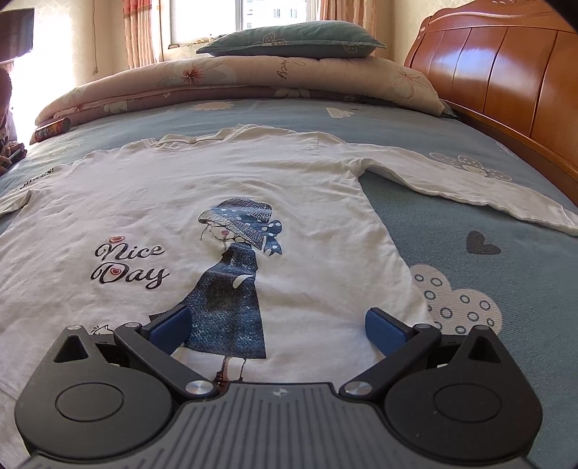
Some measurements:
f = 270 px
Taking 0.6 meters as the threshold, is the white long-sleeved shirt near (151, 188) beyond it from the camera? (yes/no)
no
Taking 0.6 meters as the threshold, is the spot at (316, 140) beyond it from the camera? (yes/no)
no
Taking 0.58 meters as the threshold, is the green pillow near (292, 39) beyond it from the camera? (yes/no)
yes
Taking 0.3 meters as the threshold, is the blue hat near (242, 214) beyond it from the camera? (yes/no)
no
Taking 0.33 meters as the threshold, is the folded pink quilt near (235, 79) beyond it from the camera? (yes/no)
yes
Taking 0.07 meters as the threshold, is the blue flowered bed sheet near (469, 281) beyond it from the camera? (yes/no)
yes
